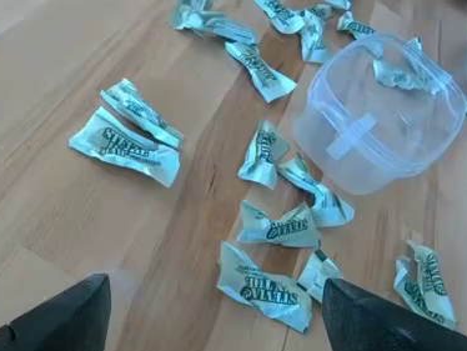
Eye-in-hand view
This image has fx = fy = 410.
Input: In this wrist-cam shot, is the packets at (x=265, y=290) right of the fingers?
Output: Yes
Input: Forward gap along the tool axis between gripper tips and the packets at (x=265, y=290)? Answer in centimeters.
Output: 9.9 cm
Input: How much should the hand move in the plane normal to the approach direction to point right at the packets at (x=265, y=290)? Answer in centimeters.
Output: Right by 3.2 cm, then down by 5.1 cm
